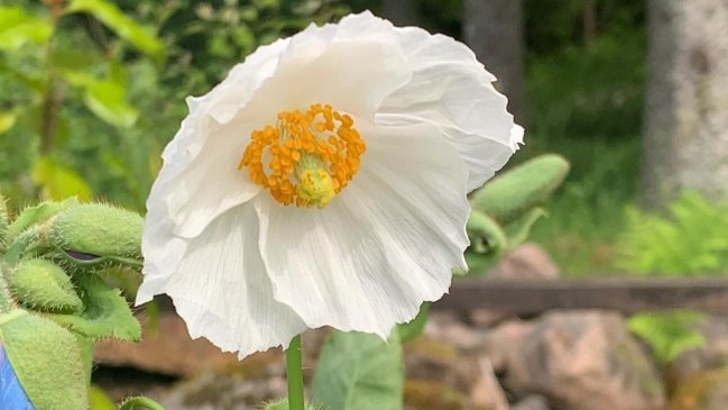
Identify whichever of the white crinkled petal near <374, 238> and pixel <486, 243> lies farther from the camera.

pixel <486, 243>

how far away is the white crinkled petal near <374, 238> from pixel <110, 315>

approximately 2.6 inches

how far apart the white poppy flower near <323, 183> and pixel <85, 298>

approximately 2.7 inches

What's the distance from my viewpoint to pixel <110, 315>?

approximately 15.5 inches

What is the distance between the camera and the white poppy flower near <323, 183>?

approximately 15.0 inches

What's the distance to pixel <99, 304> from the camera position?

approximately 15.7 inches

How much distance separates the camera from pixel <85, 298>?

approximately 15.9 inches

